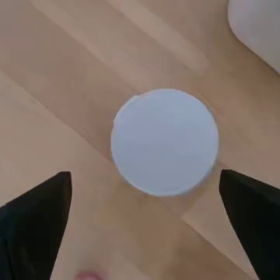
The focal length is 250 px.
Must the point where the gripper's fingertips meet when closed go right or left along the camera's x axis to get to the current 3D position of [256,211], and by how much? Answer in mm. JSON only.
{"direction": "right", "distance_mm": 35}

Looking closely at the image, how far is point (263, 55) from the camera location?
0.16 meters

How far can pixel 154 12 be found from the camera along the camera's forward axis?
166 millimetres

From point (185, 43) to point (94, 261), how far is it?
0.16 metres

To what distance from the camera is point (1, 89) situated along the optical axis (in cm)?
17.1

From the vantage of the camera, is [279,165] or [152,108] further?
[279,165]

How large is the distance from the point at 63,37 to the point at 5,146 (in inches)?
3.43

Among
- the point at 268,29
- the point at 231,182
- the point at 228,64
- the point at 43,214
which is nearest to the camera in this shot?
the point at 43,214

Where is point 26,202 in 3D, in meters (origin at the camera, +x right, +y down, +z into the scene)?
(-0.034, 0.019, 0.072)

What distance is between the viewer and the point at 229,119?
0.17 m

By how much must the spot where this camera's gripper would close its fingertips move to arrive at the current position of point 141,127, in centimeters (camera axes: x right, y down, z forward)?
(-0.2, -2.3, -0.4)

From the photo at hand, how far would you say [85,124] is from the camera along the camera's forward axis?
17.2cm

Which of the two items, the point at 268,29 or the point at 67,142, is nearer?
the point at 268,29

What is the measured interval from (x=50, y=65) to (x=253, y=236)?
0.507 ft

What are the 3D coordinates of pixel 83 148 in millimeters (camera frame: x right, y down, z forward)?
(-40, 6, 173)

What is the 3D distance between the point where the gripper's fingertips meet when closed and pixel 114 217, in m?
0.08

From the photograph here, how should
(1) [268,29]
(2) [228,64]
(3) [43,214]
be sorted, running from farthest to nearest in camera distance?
(2) [228,64]
(1) [268,29]
(3) [43,214]

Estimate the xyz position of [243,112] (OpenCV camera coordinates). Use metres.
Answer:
(0.068, -0.018, 0.170)

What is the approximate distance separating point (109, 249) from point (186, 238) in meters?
0.06

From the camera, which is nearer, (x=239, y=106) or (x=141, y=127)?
(x=141, y=127)

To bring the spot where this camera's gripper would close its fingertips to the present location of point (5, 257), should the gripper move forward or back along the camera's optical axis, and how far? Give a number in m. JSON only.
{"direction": "back", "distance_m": 0.054}

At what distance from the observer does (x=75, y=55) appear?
0.17 m

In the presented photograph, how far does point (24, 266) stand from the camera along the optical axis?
6.5 centimetres

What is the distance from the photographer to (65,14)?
16.7 cm

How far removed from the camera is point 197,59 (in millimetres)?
168

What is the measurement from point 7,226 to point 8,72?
0.473 feet
